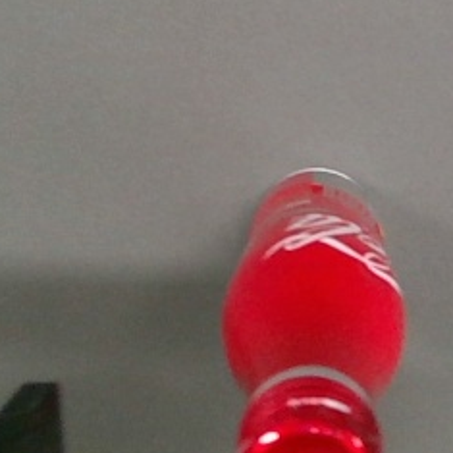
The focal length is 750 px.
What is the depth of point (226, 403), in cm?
32.4
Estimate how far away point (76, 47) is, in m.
0.303
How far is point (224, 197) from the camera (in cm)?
31.2
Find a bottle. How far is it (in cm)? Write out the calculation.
Position in the image: (313, 320)
Edge pixels: (228, 359), (399, 359)
Span in the image = 399 - 228 = 171 px
True span: about 3.9 cm
Depth = focal length * true span / span in the image = 750 * 3.9 / 171 = 17.1 cm
